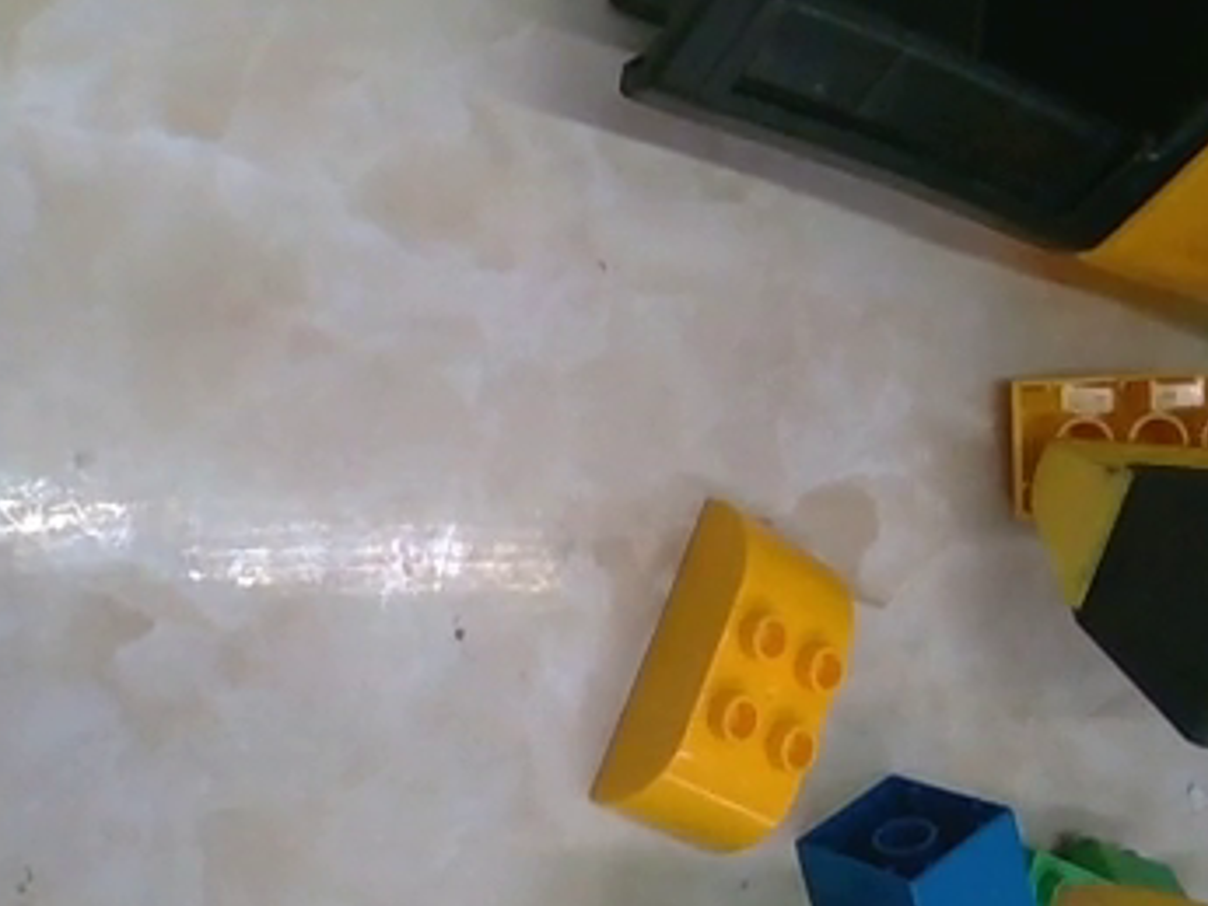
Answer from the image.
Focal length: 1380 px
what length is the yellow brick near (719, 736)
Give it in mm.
58 mm
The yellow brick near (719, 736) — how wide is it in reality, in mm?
36 mm
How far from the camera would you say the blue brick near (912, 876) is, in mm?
265 mm
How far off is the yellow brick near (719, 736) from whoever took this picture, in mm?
251 mm
